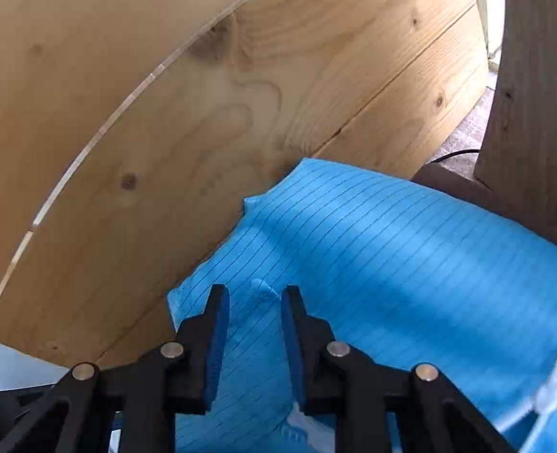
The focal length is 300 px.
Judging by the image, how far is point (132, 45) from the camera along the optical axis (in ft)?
0.269

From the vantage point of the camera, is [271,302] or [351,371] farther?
[271,302]

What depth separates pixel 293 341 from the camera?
0.294 ft

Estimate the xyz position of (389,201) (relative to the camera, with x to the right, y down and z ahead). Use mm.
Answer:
(52, -12, 133)

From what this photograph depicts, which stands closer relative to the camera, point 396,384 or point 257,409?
point 396,384

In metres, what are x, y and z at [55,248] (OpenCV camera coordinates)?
(-0.098, 0.011, 0.103)

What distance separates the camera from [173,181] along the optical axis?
0.396 feet

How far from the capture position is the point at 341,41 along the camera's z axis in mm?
127

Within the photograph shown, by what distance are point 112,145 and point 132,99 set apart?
0.019 m

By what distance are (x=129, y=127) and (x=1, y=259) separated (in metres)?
0.086

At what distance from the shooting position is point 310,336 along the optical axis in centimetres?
8.6

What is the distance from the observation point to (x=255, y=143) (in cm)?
13.4

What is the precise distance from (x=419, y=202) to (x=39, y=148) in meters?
0.163

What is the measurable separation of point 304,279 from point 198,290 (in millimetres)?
52

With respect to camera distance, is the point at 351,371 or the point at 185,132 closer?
the point at 351,371

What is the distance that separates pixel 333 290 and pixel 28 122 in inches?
5.43

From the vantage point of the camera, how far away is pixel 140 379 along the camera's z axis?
5.9 cm

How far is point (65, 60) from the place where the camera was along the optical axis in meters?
0.071

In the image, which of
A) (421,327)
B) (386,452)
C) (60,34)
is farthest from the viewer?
(421,327)

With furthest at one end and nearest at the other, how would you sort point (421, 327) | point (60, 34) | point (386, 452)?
1. point (421, 327)
2. point (60, 34)
3. point (386, 452)

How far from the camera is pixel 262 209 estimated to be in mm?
143

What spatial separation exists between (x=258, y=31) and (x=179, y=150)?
6.0 cm

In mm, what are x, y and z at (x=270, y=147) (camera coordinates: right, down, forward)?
(-4, -38, 140)
